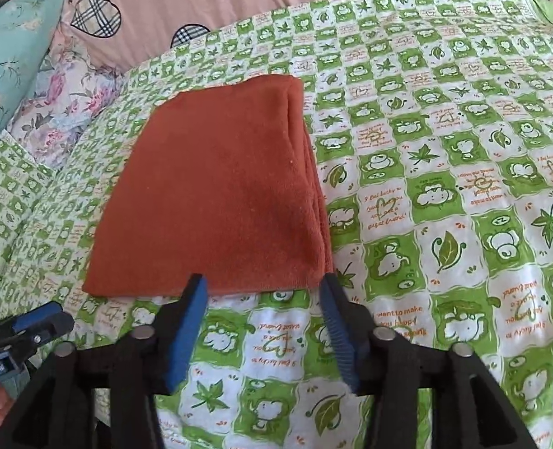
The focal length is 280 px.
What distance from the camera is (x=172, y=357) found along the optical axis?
7.0 centimetres

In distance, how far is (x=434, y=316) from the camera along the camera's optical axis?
0.13 metres

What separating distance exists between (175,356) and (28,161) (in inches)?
29.04

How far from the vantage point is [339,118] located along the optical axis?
29.9 centimetres

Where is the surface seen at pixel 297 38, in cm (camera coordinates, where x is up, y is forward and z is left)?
(33.5, 42.2, -4.3)

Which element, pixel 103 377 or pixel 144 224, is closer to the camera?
pixel 103 377

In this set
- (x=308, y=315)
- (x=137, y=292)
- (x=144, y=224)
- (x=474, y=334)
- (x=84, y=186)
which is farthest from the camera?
(x=84, y=186)

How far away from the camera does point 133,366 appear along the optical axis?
0.06 metres

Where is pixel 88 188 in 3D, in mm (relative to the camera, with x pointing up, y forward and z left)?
(59, 403, 328)

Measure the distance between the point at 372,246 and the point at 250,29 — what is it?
1.677 ft

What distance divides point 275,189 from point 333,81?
9.11 inches

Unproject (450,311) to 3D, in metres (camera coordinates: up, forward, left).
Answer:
(-0.051, 0.131, -0.099)

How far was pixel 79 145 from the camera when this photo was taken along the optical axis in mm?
557

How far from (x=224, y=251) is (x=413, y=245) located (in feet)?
0.43

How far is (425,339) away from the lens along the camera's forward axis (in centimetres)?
13.0

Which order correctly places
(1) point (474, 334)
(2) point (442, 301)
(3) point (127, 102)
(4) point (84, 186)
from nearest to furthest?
(1) point (474, 334) → (2) point (442, 301) → (4) point (84, 186) → (3) point (127, 102)

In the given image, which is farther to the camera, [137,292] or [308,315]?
[137,292]

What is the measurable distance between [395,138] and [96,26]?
76.8cm

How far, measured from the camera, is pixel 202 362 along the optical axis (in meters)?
0.18

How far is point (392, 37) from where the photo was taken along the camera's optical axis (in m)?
0.33

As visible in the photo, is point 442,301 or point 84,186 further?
point 84,186

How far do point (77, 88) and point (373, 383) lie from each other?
84.4cm

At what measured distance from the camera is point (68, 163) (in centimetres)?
52.1
